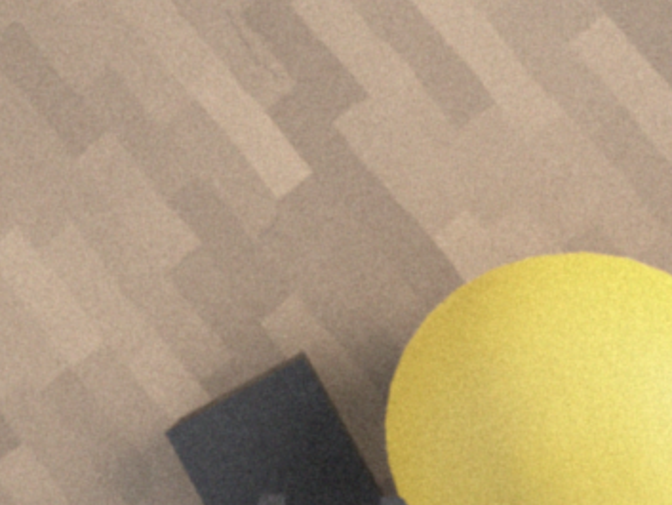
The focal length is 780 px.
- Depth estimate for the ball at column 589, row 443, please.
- about 9.8 centimetres
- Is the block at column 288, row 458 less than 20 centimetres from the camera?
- yep
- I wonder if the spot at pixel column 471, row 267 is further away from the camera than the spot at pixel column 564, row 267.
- yep
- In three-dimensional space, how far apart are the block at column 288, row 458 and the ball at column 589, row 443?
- about 5.6 centimetres
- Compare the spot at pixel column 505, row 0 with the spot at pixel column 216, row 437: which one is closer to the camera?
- the spot at pixel column 216, row 437
